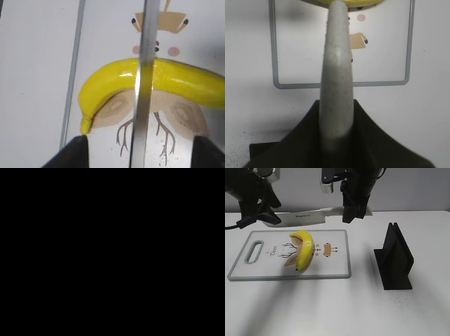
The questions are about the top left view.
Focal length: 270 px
- Can you tell me the distance from the gripper's fingers to the banana at (159,79)?
A: 0.263 m
B: 0.436 m
C: 0.159 m
- C
